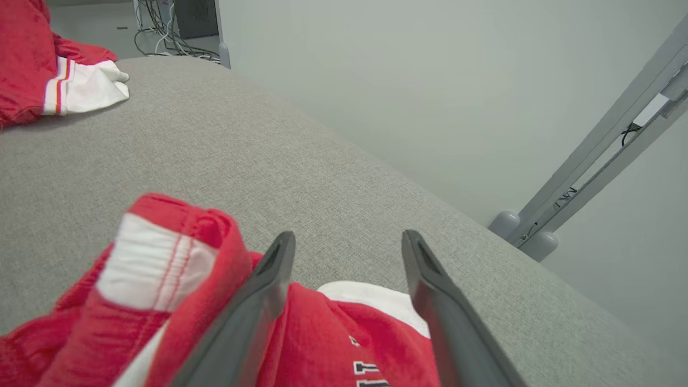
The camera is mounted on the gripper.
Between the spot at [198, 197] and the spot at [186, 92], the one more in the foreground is the spot at [198, 197].
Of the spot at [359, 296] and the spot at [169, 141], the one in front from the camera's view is the spot at [359, 296].
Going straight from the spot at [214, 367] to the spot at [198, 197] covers 7.2 inches.
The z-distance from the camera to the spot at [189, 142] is 10.3 inches.
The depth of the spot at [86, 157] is 8.7 inches.
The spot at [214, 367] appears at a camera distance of 2.1 inches.
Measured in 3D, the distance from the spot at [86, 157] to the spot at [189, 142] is 3.2 inches.
